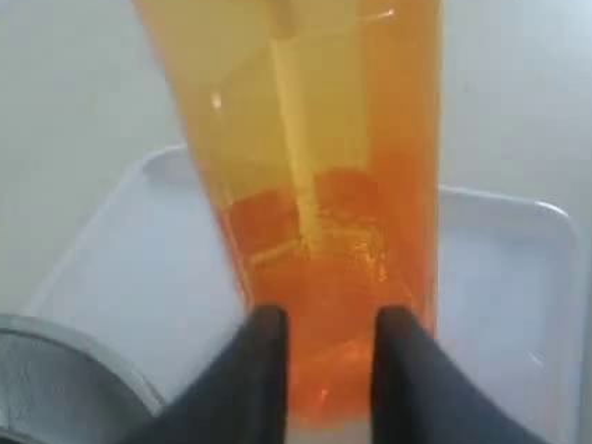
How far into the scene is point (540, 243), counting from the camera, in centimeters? Depth: 33.7 centimeters.
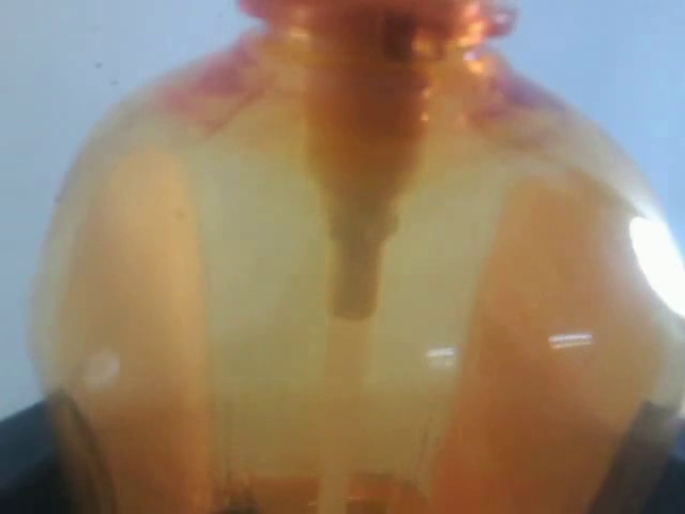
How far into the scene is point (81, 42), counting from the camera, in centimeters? Depth: 39.6 centimeters.
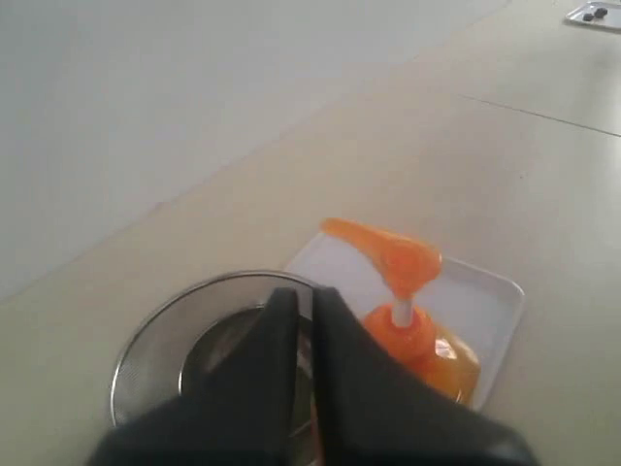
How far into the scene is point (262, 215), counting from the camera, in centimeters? Depth: 69.8 centimeters.
